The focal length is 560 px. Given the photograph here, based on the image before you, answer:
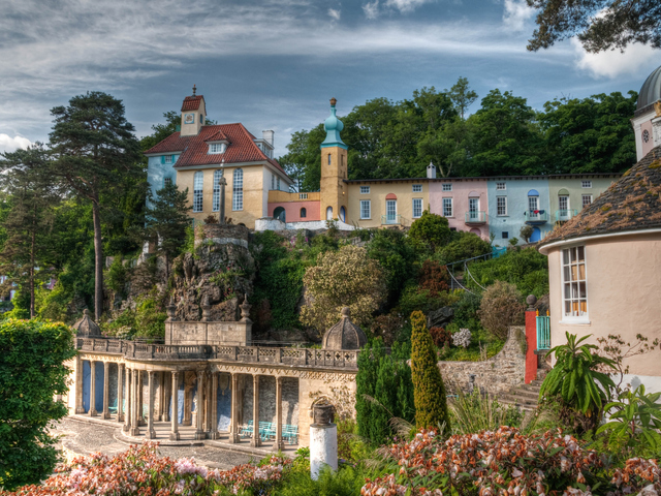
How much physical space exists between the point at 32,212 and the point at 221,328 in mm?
23658

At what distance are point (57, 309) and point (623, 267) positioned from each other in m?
40.8

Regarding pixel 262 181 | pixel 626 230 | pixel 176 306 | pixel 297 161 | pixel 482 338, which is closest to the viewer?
pixel 626 230

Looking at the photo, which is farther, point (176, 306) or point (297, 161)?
point (297, 161)

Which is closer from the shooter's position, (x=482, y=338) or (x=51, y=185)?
(x=482, y=338)

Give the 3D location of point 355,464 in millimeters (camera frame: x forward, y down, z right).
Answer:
(11731, 4542, 531)

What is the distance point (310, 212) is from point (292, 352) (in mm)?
19830

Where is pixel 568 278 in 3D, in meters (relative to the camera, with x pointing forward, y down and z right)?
(13.44, 0.73, 5.71)

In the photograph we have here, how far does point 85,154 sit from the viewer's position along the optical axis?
40.1 metres

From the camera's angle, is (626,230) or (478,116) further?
(478,116)

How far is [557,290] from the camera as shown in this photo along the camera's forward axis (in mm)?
13834

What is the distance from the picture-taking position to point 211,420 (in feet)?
89.4

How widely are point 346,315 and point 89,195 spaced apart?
25.5 metres

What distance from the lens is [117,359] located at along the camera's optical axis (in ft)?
103

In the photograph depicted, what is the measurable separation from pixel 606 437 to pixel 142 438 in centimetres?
2315

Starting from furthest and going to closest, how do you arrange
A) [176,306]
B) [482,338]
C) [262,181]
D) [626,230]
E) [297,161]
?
[297,161], [262,181], [176,306], [482,338], [626,230]

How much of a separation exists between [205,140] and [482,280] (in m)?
26.8

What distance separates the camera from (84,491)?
892 cm

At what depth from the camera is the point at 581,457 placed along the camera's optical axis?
556cm

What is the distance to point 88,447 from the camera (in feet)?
83.8

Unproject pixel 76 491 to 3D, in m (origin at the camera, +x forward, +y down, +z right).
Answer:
(8.95, 3.91, -4.08)

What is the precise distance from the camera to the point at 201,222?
43217 millimetres

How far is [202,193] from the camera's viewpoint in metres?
45.0
